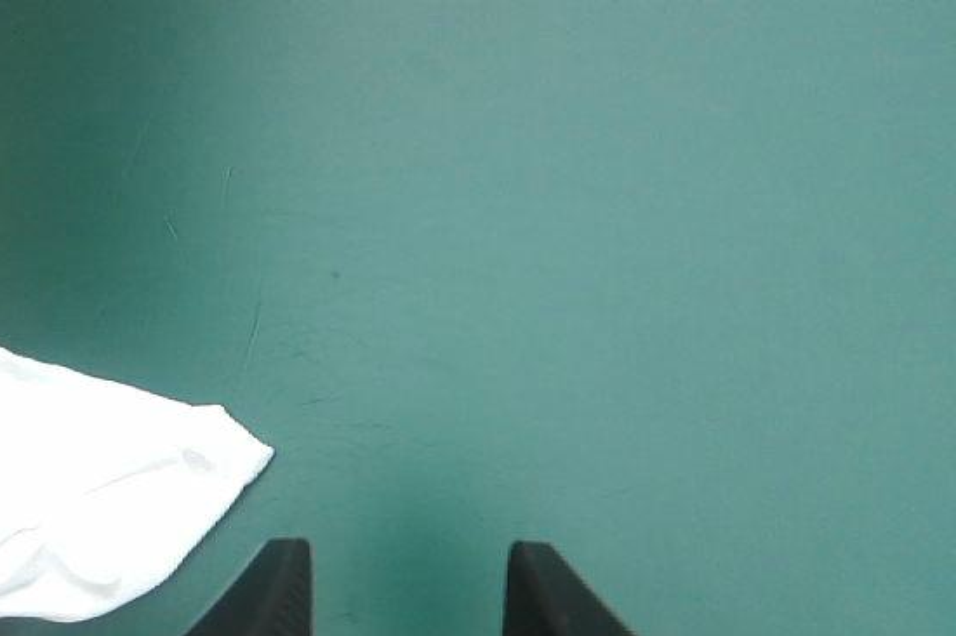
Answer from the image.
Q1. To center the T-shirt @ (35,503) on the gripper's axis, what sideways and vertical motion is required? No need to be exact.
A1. 6 inches to the left; 4 inches down

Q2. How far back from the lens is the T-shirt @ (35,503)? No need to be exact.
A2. 14 inches

